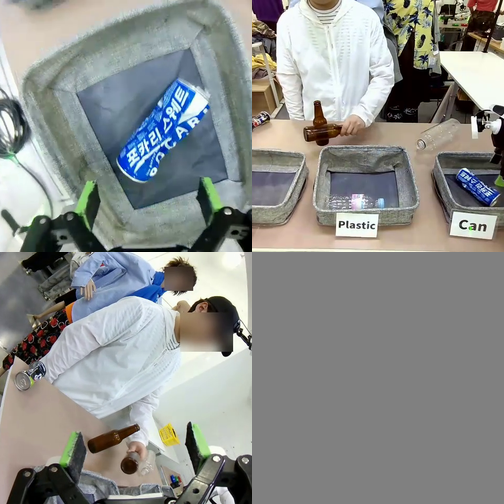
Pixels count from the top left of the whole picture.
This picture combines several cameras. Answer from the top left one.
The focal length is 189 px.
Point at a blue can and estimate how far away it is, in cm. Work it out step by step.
Position in the image: (163, 130)
Edges: (146, 118), (177, 142)
Apparent size = √((177 - 146)² + (142 - 118)²) = 39 px
Real size ≈ 4.7 cm
Distance from the camera = focal length × real size / apparent size = 189 × 4.7 / 39 = 22.8 cm
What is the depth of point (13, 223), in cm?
30.0
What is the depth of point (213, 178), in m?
0.274
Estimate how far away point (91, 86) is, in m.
0.234
